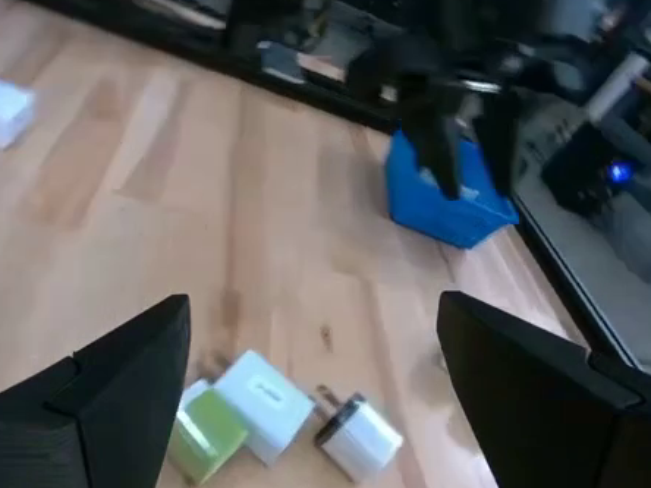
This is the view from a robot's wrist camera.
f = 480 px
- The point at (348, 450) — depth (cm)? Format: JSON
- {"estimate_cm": 24.4}
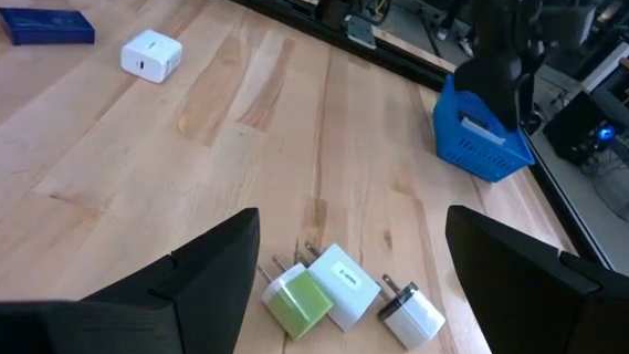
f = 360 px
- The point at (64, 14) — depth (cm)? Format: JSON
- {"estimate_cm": 33.5}
